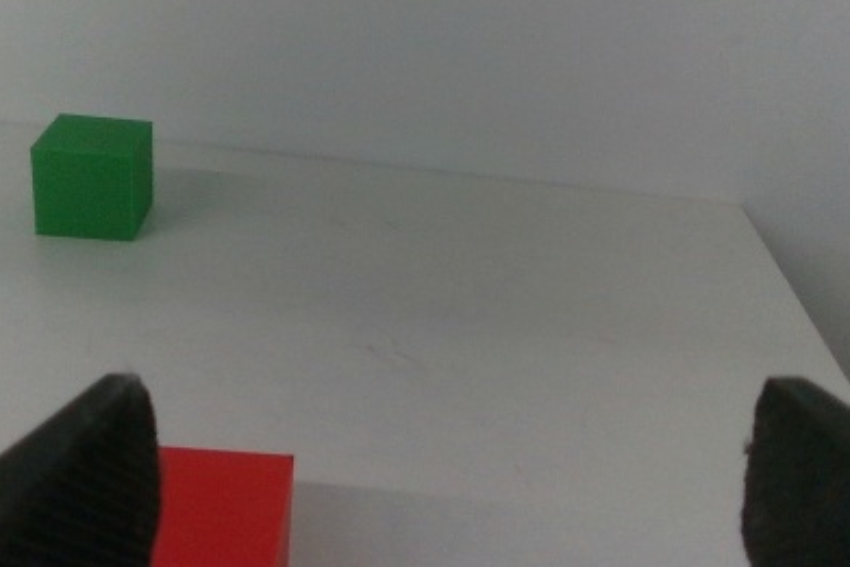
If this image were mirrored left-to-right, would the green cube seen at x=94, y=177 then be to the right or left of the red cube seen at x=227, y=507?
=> right
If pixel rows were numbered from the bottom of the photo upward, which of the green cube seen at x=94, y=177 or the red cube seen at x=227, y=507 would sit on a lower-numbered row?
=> the red cube
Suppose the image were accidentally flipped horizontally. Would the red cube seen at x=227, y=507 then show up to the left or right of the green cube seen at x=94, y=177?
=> left
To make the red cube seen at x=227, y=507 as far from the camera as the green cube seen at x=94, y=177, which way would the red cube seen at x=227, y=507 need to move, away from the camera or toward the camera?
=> away from the camera
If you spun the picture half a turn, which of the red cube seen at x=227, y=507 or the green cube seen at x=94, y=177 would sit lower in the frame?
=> the green cube
